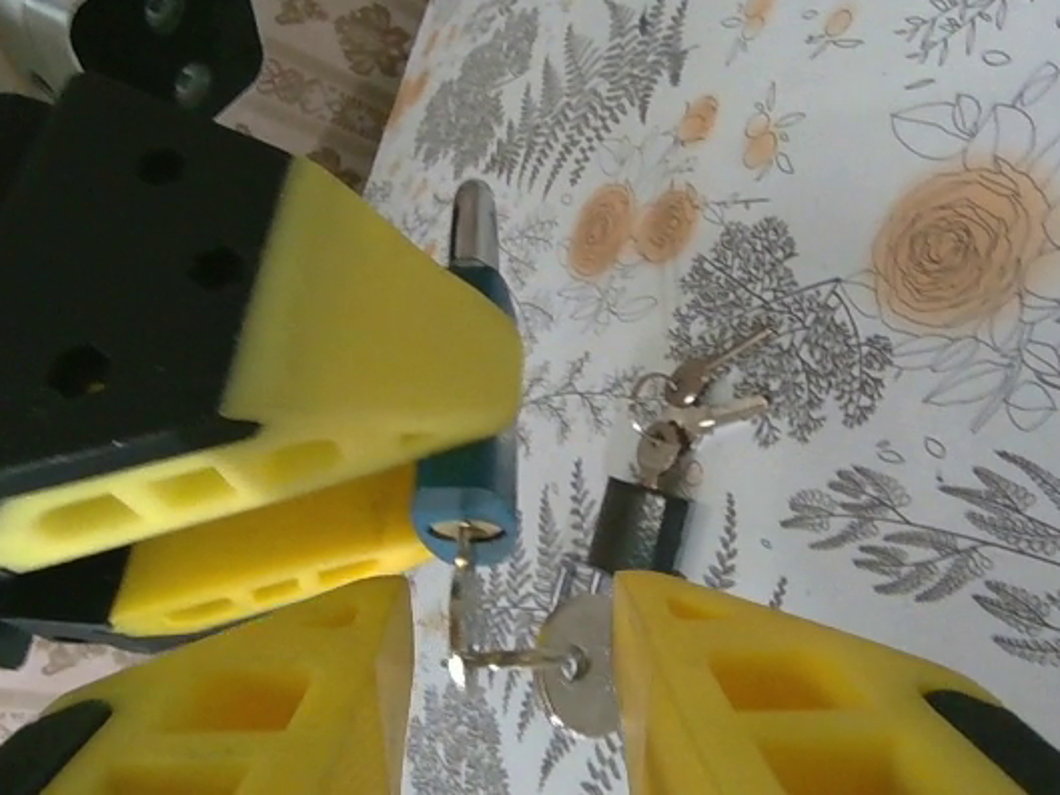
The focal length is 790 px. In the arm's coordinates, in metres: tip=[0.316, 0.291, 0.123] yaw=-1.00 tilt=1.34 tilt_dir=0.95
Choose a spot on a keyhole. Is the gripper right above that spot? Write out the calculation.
Keyhole: at (467, 535)
Where the gripper would land: (512, 611)
Error right in the image ~ -0.013 m
Error up in the image ~ 0.014 m
Image right, in the arm's axes = (cos(yaw), sin(yaw)) = (cos(-1.00), sin(-1.00)) = (0.540, -0.841)
Image up, in the arm's axes = (-sin(yaw), cos(yaw)) = (0.841, 0.540)
Move = error right * image right + error up * image up = -0.013 * (0.540, -0.841) + 0.014 * (0.841, 0.540) = (0.005, 0.018) m
Target = tip + move = (0.316, 0.291) + (0.005, 0.018) = (0.321, 0.309) m
Distance to move = sqrt(0.005**2 + 0.018**2) = 0.019 m
Lined up (within 0.02 m)? 0.019 < 0.02, so yes
